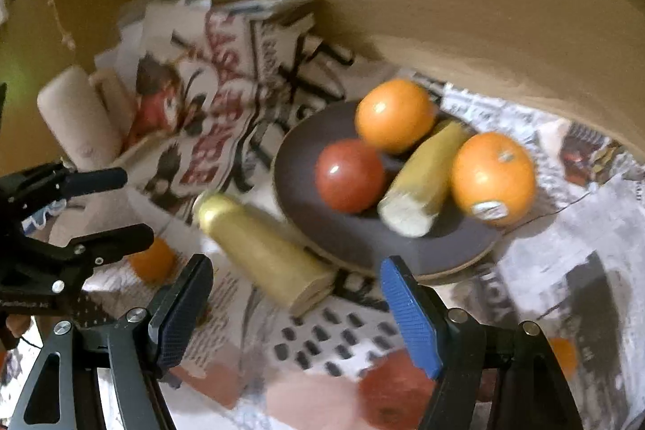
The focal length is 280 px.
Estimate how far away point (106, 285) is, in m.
0.177
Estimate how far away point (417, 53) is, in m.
0.274
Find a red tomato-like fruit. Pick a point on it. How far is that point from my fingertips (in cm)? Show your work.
Where the fingertips would meet: at (297, 267), depth ≈ 12.9 cm
Red tomato-like fruit: at (350, 176), depth ≈ 17.1 cm
Forward = object depth - fingertip depth = 17.1 - 12.9 = 4.2 cm
Right of the fingertips ≈ 3.4 cm
Down from the fingertips ≈ -4.6 cm
Distance = √(forward² + right² + down²) = √(4.2² + 3.4² + (-4.6)²) = 7.1 cm
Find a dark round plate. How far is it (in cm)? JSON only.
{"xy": [303, 145], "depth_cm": 24.4}
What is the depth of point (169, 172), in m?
0.273
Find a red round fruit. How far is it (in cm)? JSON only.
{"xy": [393, 400], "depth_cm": 8.7}
